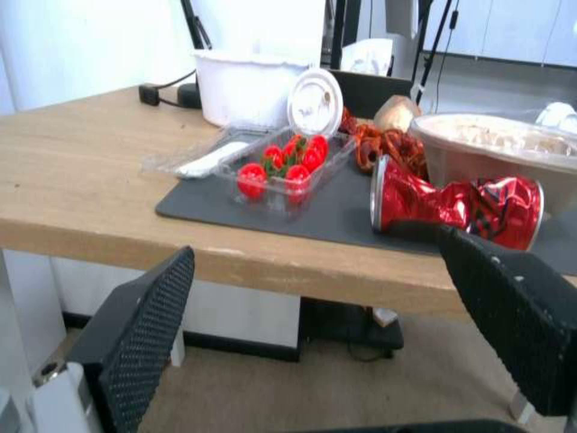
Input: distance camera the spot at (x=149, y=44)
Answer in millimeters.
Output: 786 millimeters
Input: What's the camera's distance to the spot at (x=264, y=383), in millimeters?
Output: 1033 millimeters
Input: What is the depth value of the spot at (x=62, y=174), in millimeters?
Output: 303 millimeters
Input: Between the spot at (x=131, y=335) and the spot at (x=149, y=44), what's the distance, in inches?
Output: 34.6 inches
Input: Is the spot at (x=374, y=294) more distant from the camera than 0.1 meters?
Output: yes
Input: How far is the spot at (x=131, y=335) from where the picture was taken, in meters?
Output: 0.076 meters
